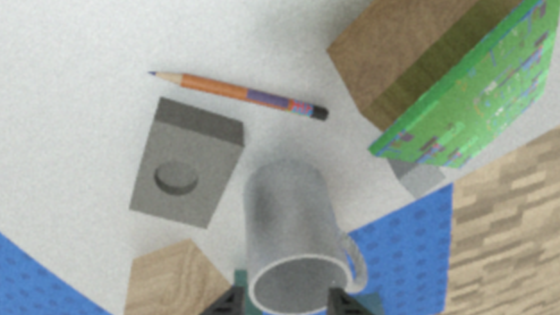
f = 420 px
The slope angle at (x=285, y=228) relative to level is 90°.
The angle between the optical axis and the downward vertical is 36°.
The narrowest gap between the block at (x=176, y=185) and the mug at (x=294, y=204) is 0.022 m.
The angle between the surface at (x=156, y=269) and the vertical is 0°.
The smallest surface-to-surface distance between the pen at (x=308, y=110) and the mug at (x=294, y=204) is 0.040 m.
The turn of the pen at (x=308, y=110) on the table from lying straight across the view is 19°.
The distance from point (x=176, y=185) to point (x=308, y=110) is 0.107 m.
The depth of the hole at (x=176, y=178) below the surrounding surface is 0.010 m.
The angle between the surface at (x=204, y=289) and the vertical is 24°.
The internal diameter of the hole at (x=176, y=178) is 0.030 m.
